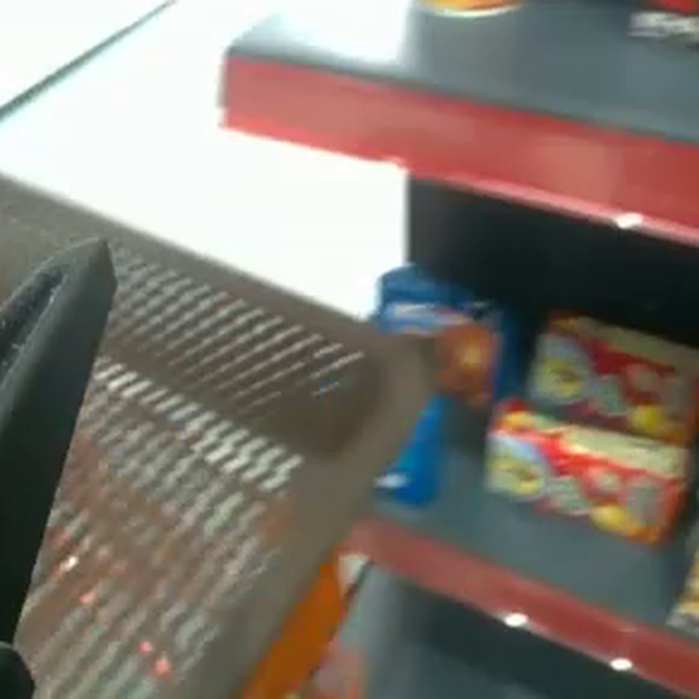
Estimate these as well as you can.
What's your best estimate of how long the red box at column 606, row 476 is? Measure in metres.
0.155 metres.
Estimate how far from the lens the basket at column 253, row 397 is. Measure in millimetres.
371 millimetres.
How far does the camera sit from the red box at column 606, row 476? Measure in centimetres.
63.7 centimetres.
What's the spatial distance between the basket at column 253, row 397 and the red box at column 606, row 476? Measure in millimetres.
373 millimetres.
